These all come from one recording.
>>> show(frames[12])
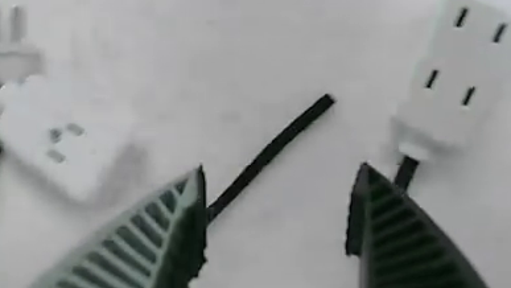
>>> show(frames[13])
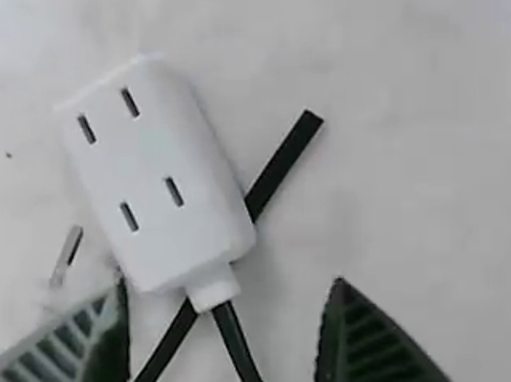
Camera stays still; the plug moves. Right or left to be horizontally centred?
right

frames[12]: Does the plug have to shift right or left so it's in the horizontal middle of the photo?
left

